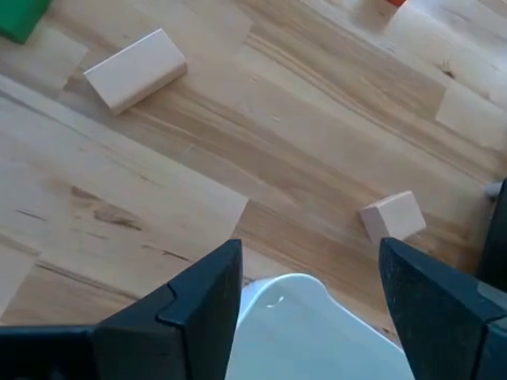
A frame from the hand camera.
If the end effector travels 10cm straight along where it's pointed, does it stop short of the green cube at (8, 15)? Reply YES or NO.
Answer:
YES
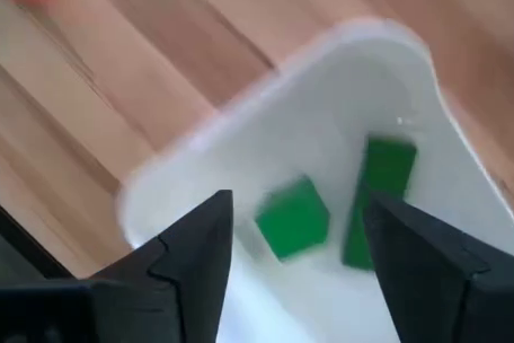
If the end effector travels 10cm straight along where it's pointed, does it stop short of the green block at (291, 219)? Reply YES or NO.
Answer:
NO
